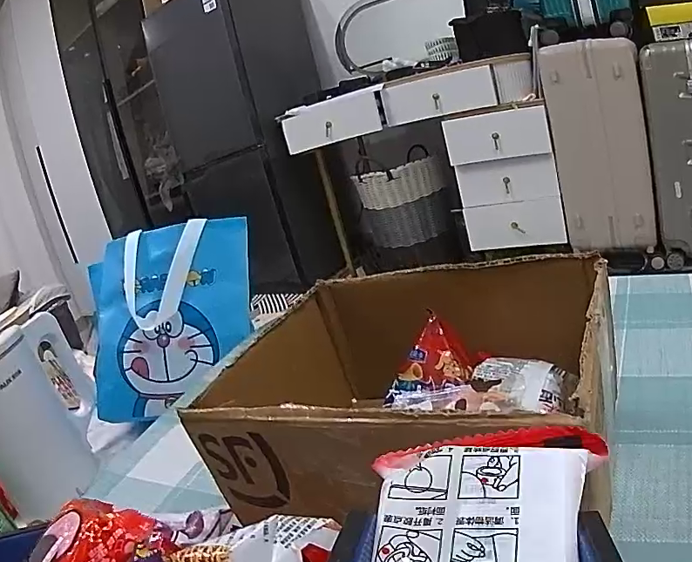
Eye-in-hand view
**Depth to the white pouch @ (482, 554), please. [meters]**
0.10 m.

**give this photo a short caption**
open cardboard box with snack packets in a cluttered room

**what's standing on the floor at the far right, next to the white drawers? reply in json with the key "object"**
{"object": "suitcases"}

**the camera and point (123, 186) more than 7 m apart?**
No.

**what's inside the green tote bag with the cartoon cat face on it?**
the tote with the cartoon face is blue, not green, and you can't see what's inside it.

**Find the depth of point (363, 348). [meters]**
0.37 m.

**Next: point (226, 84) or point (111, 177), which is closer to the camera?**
Point (226, 84).

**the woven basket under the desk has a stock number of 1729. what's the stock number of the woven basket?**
the woven basket's stock number is 1729.

